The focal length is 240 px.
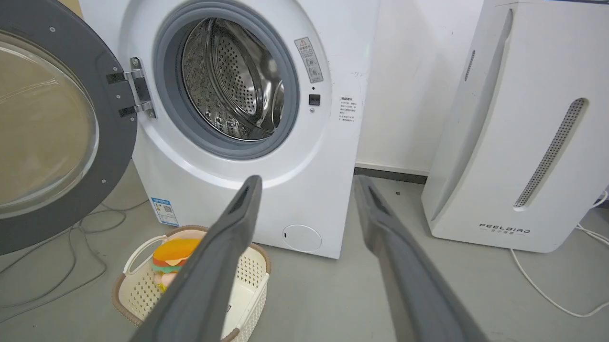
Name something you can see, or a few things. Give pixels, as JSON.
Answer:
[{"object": "pale cable", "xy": [537, 289]}]

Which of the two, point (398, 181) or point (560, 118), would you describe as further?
point (398, 181)

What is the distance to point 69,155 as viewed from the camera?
444mm

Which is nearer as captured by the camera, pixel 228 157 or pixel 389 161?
pixel 228 157

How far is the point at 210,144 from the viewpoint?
1.971 ft

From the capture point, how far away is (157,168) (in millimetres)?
658

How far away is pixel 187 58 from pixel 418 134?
2.784 feet

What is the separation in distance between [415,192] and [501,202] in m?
0.375

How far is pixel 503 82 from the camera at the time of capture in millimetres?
501

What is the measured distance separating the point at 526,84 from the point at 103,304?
1.146 meters

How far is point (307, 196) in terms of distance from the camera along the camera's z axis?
58.8cm

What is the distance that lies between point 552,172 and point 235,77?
0.996m

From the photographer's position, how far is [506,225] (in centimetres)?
69.8

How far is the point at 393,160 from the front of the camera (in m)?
1.030

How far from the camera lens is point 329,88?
45.0cm

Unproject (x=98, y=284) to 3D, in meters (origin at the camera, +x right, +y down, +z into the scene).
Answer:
(-0.581, 0.321, 0.635)

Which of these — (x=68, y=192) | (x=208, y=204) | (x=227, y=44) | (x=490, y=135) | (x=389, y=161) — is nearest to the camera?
(x=68, y=192)

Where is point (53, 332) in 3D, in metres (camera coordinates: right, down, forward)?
(-0.608, 0.392, 0.521)
